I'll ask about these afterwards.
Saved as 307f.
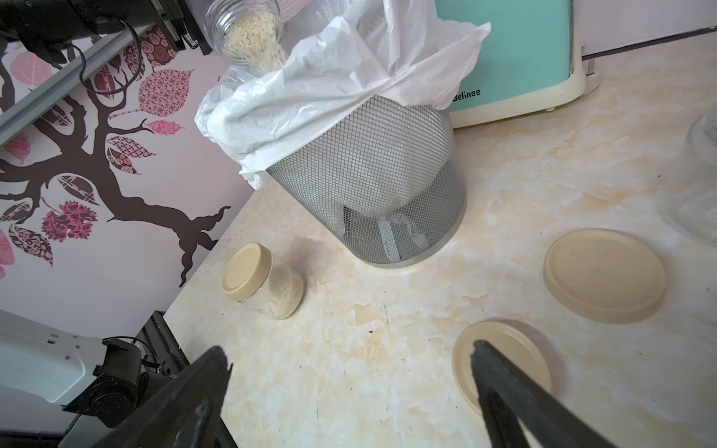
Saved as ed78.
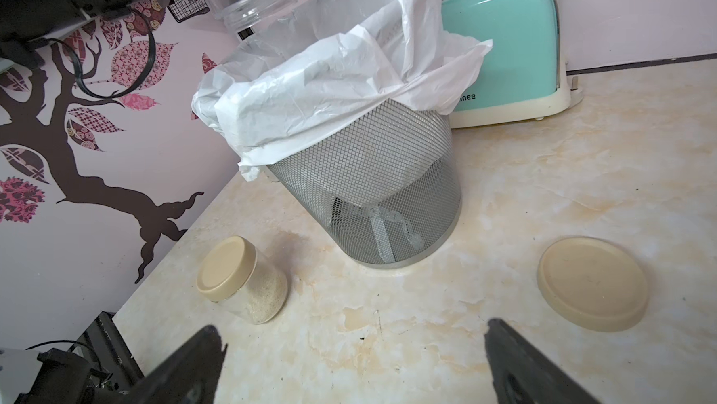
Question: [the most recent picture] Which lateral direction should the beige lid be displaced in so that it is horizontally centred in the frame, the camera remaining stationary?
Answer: left

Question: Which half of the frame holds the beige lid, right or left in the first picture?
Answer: left

